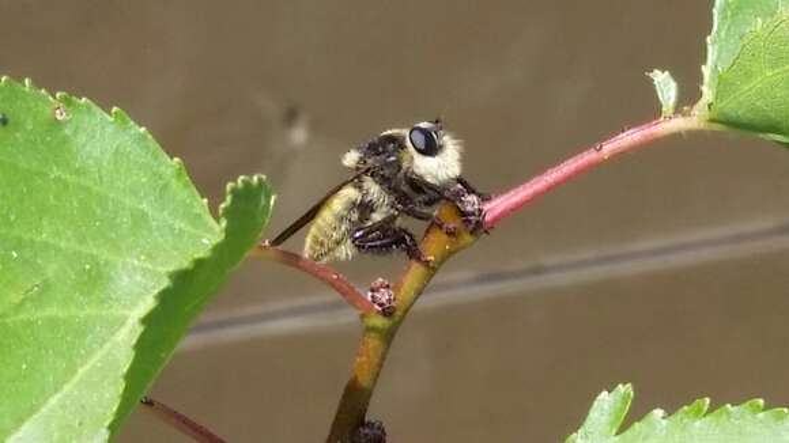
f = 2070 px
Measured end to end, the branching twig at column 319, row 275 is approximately 0.011 m.
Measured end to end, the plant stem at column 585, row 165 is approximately 0.019 m.
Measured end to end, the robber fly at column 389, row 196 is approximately 0.023 m.
